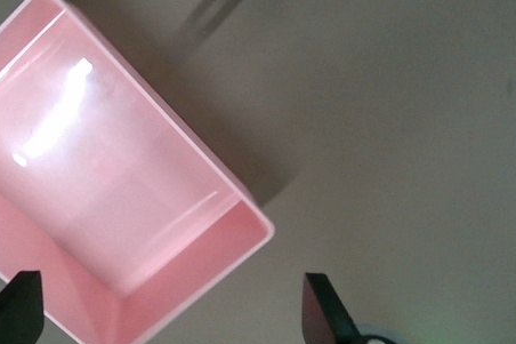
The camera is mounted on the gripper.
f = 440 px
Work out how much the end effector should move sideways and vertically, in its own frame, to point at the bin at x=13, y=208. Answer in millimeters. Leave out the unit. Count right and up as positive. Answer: [-214, -60]
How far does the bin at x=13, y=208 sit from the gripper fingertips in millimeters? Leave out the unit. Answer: 422
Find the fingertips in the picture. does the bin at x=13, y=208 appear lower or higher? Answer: higher
